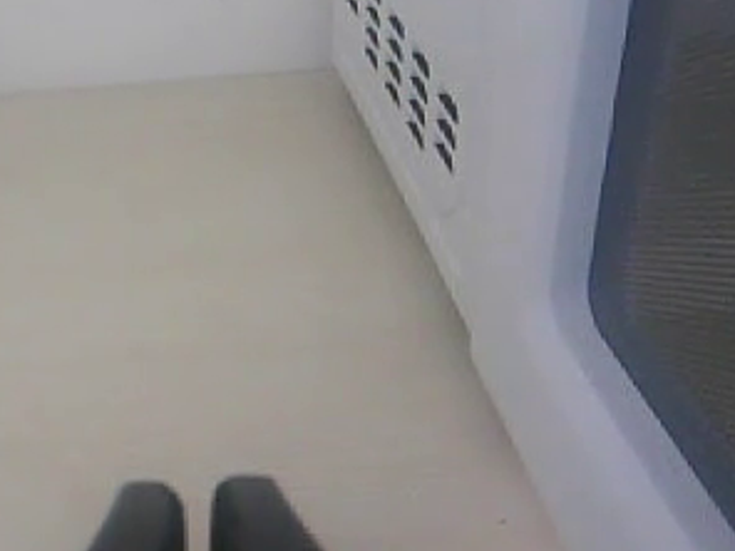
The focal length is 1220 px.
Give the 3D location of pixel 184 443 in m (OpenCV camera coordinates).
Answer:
(-0.062, 0.058, 0.415)

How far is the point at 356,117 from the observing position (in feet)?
2.10

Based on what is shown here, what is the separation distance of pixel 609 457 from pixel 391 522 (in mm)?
85

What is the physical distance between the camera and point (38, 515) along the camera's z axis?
381 millimetres

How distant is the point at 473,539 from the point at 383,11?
239mm

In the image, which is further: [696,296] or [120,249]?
[120,249]

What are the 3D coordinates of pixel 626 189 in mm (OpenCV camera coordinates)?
(65, -22, 323)

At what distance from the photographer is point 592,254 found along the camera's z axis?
0.35 metres

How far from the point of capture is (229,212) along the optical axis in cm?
55.4

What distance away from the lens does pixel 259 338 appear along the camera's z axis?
0.47m

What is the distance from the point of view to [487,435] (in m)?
0.43

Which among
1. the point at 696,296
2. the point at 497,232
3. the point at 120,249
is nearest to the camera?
the point at 696,296

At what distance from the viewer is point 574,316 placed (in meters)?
0.36

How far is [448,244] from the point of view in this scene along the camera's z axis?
44.6 cm

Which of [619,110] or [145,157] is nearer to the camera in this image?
[619,110]

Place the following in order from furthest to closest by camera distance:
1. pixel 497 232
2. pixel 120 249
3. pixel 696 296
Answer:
pixel 120 249 → pixel 497 232 → pixel 696 296

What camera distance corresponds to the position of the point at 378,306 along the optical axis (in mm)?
493

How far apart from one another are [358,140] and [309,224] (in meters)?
0.09

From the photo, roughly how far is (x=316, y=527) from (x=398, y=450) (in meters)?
0.05

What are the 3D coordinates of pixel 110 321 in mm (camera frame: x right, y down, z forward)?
(-102, 18, 477)

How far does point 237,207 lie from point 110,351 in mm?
123

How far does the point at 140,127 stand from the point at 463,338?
23.8cm

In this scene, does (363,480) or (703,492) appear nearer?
(703,492)
